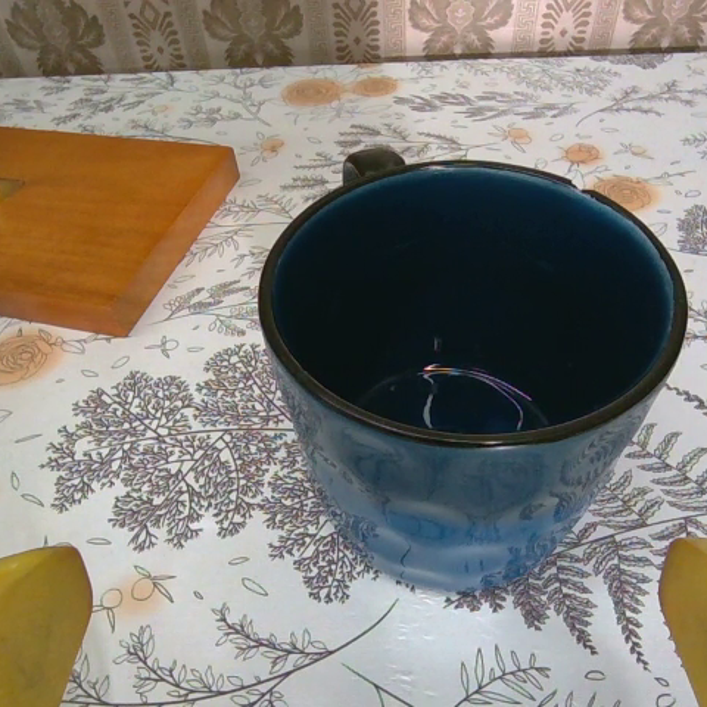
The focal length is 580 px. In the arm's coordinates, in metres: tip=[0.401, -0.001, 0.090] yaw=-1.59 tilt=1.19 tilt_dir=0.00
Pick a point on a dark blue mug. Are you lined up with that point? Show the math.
Dark blue mug: pixel (467, 442)
Where the gripper would land if lowered straight down: (390, 686)
Error right in the image ≈ 0.017 m
Error up in the image ≈ 0.017 m
Image right, in the arm's axes = (cos(yaw), sin(yaw)) = (cos(-1.59), sin(-1.59)) = (-0.019, -1.000)
Image up, in the arm's axes = (-sin(yaw), cos(yaw)) = (1.000, -0.019)
Move = error right × image right + error up × image up = 0.017 × (-0.019, -1.000) + 0.017 × (1.000, -0.019) = (0.017, -0.017) m
Goal = tip + move = (0.401, -0.001) + (0.017, -0.017) = (0.418, -0.018) m
Length of the move = √(0.017² + (-0.017)²) = 0.024 m
Lined up (within 0.02 m)? 0.024 ≥ 0.02, so no
